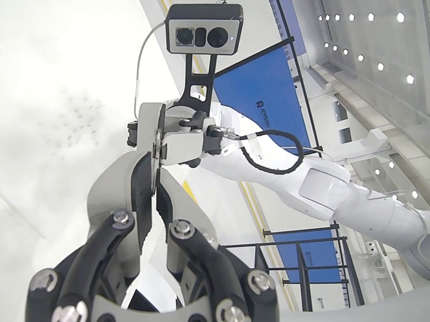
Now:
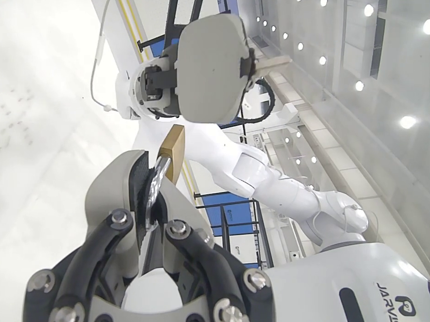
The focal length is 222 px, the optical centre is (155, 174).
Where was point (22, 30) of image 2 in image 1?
[96, 53]
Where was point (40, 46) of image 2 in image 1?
[110, 66]
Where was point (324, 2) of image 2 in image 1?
[402, 18]
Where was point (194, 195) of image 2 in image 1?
[264, 233]
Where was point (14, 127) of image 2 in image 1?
[83, 128]
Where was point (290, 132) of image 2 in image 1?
[380, 163]
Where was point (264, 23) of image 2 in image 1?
[334, 48]
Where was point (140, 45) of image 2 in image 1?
hidden
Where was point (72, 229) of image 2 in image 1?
hidden
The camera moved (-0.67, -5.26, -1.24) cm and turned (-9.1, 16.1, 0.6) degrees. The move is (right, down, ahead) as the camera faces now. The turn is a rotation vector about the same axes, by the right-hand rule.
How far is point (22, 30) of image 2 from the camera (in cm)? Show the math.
Same point in image 1: (96, 53)
Lens distortion: too large to triangulate
Depth ≈ 31.4 cm
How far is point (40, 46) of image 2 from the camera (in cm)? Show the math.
Same point in image 1: (110, 66)
Lens distortion: too large to triangulate
Depth ≈ 34.6 cm
